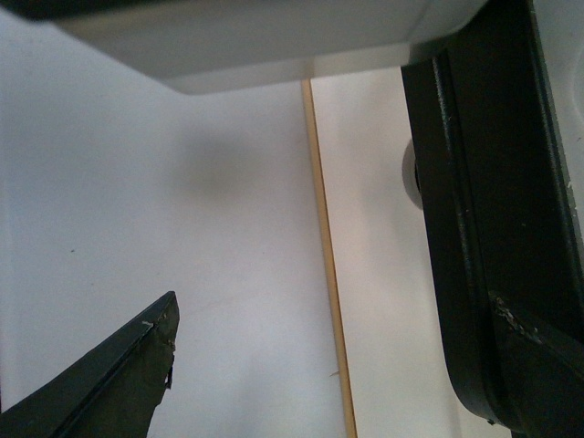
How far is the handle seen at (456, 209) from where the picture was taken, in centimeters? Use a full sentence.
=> From the lens, the handle seen at (456, 209) is about 9.4 centimeters away.
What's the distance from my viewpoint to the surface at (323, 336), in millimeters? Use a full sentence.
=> The surface at (323, 336) is at a depth of 245 millimeters.
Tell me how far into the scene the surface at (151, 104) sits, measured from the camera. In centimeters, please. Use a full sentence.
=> Looking through the camera, the surface at (151, 104) is about 22.3 centimeters away.
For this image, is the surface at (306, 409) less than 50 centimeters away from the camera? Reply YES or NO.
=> YES
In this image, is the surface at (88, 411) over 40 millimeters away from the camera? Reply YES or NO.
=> YES
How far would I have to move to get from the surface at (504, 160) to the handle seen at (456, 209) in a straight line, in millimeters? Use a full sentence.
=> The distance separating the surface at (504, 160) and the handle seen at (456, 209) is roughly 16 millimeters.
